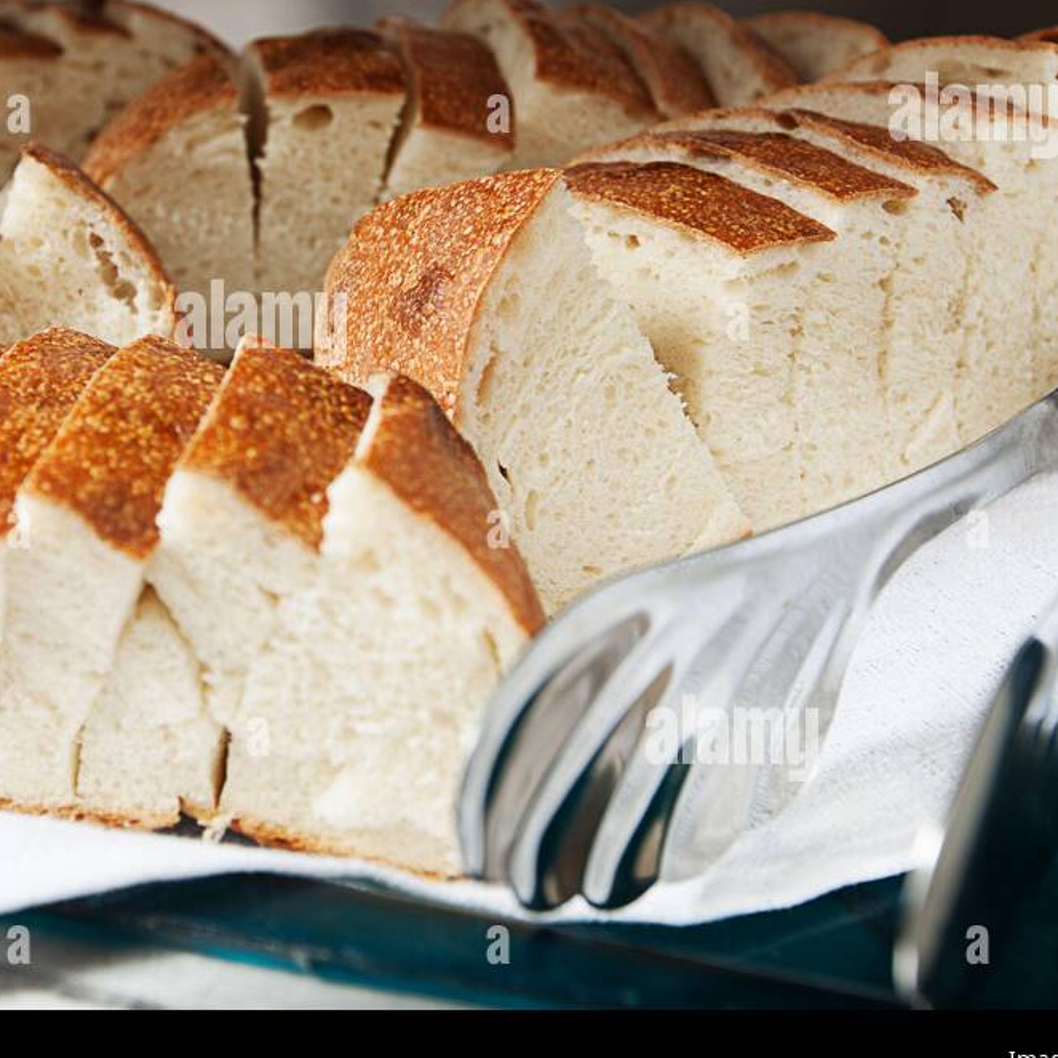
The distance from the camera to the metal serving tong @ column 771, row 675 is 22.5 inches.
The distance from the camera to the bread slice @ column 384, row 652 is 22.6 inches.
